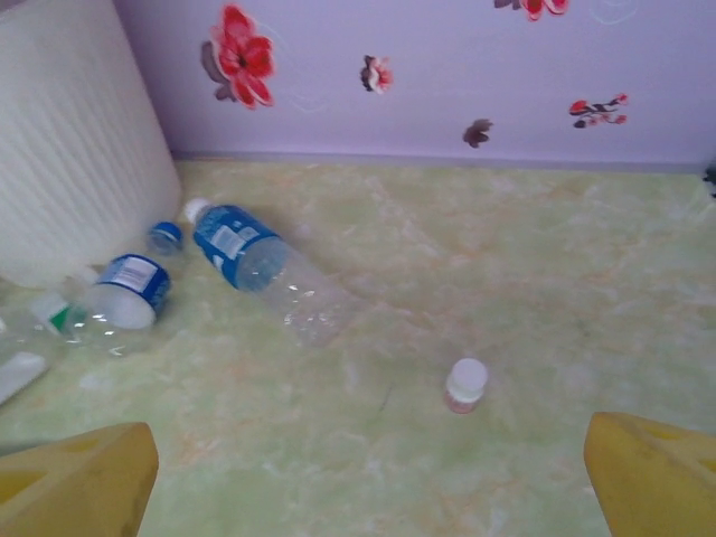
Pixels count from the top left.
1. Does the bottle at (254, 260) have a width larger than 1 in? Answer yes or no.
yes
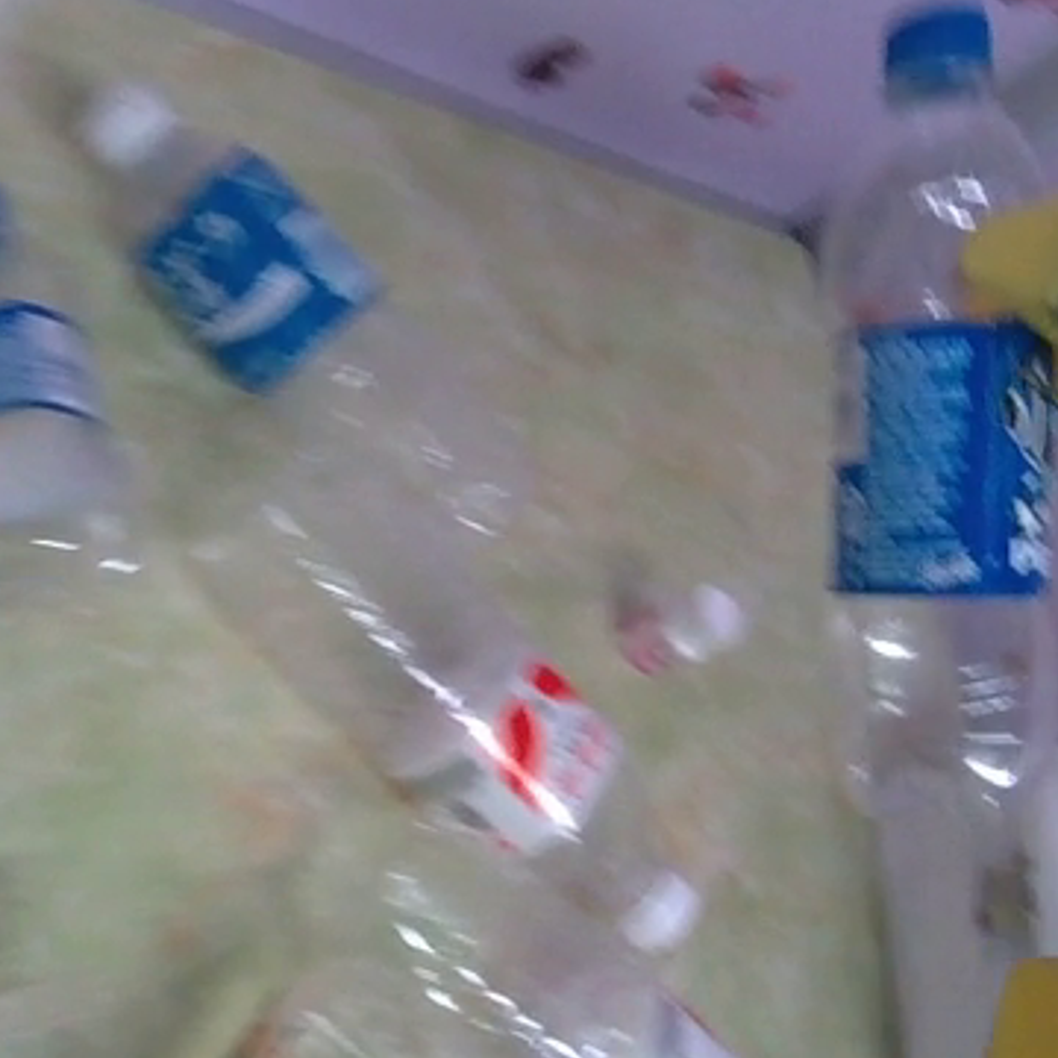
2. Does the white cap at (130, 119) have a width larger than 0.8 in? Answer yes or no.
yes
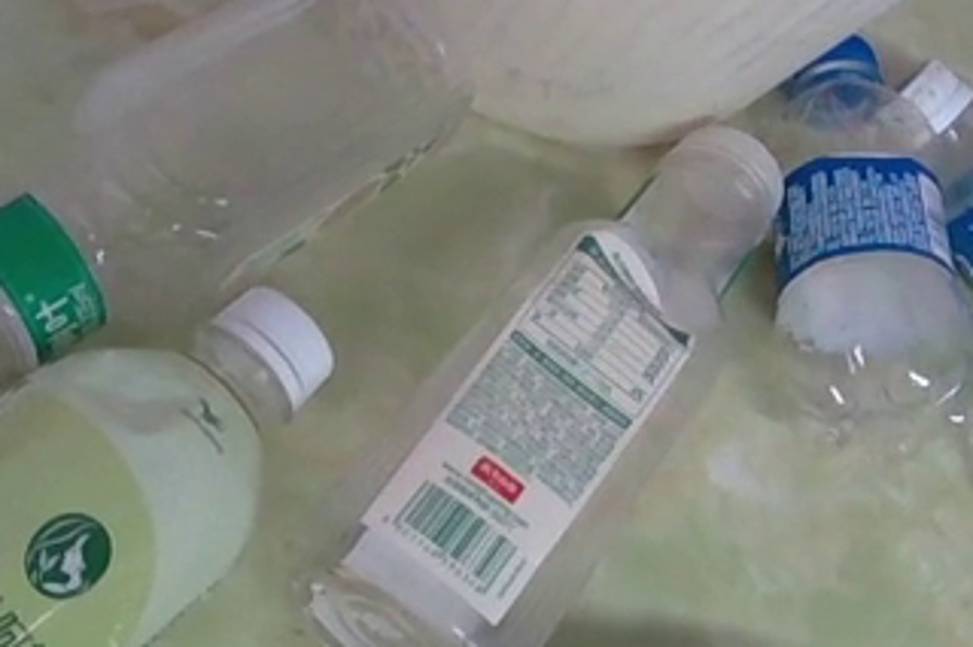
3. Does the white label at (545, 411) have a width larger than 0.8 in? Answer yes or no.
yes
